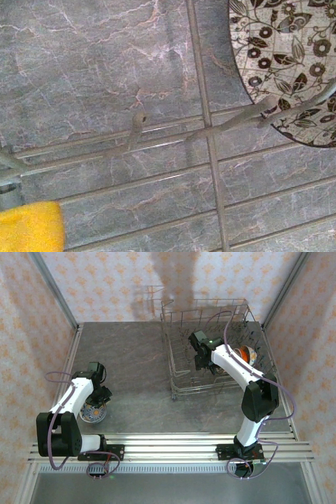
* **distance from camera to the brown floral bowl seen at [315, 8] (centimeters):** 21.1
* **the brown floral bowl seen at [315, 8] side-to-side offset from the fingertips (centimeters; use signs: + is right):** 6.8
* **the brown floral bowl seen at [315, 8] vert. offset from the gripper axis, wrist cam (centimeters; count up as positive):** 2.2
